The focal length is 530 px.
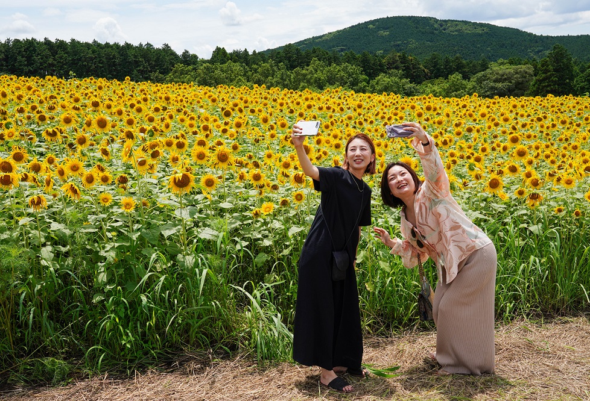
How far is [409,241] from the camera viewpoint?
142 inches

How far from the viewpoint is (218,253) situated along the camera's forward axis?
3930 millimetres

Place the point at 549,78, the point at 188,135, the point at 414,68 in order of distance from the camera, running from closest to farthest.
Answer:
the point at 188,135 < the point at 549,78 < the point at 414,68

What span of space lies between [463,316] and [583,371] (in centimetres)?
101

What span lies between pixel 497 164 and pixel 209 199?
10.5 ft

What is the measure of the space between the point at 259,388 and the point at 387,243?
128 cm

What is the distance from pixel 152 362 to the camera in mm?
3674

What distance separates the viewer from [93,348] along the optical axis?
352 cm

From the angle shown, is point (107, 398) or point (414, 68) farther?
point (414, 68)

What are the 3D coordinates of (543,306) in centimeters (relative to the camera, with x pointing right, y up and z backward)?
(218, -94, -464)

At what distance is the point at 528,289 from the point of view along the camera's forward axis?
466 centimetres

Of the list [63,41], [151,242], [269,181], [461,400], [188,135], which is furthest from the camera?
[63,41]

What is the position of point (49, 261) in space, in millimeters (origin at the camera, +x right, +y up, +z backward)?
(-1670, -412, -3578)

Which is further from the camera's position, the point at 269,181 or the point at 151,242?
the point at 269,181

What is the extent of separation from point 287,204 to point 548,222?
252 cm

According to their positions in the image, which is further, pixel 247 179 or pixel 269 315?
pixel 247 179

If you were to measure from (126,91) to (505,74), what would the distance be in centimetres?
2312

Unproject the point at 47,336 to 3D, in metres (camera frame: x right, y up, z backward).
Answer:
(-1.71, -0.95, -3.64)

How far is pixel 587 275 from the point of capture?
4758mm

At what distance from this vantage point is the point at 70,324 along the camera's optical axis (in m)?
3.67

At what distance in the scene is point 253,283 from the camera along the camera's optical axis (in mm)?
4074

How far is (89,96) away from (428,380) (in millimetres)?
6912

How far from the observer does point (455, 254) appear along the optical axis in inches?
132
